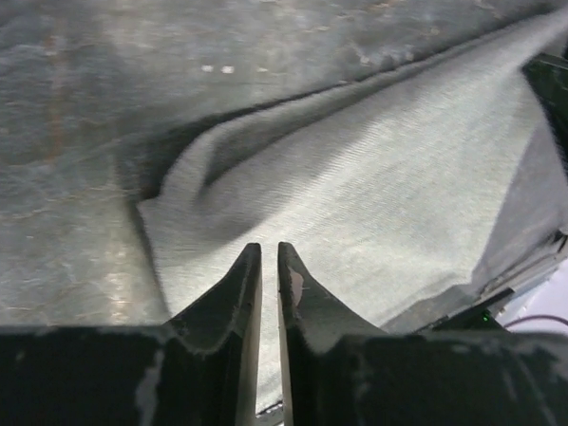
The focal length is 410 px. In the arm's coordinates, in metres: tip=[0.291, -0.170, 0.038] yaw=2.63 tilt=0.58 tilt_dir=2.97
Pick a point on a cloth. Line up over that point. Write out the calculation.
Cloth: at (371, 184)
Where the gripper would land: (230, 205)
Offset right in the picture: about 0.082 m
Offset up in the picture: about -0.023 m, after correcting for the viewing angle (in raw pixels, the point is above the landing spot)
Picture right, in the arm's axes = (cos(yaw), sin(yaw)) = (cos(2.63), sin(2.63)) = (-0.872, 0.490)
Picture up, in the arm's axes = (-sin(yaw), cos(yaw)) = (-0.490, -0.872)
Move = offset right * picture right + offset up * picture up = 0.082 * (-0.872, 0.490) + (-0.023) * (-0.490, -0.872) = (-0.060, 0.060) m
Target = tip + move = (0.291, -0.170) + (-0.060, 0.060) = (0.231, -0.110) m
Length of the move = sqrt((-0.060)^2 + 0.060^2) = 0.085 m
Lined up before the move (within 0.02 m)? 0.085 >= 0.02, so no
